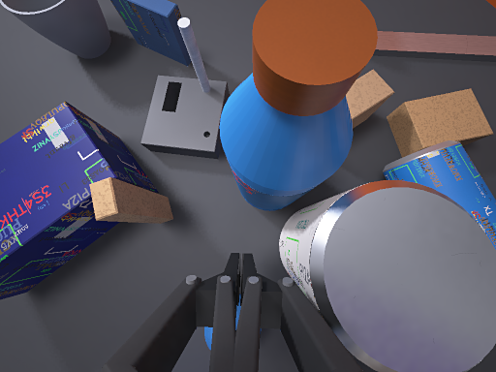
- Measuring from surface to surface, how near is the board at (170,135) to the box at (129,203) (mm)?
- 45 mm
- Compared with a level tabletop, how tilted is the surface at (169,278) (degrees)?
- 0 degrees
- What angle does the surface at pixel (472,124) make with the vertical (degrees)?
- 90 degrees
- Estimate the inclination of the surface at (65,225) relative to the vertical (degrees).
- 0 degrees
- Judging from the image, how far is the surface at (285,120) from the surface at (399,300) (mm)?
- 77 mm
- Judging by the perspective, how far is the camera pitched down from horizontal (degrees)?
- 78 degrees
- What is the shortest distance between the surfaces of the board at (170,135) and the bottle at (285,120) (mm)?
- 24 mm
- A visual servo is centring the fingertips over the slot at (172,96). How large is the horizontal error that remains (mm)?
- 165 mm
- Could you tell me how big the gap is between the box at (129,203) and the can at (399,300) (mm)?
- 101 mm
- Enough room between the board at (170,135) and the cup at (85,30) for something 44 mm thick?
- yes
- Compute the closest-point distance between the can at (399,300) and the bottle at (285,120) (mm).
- 9 mm
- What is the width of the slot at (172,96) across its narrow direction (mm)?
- 14 mm
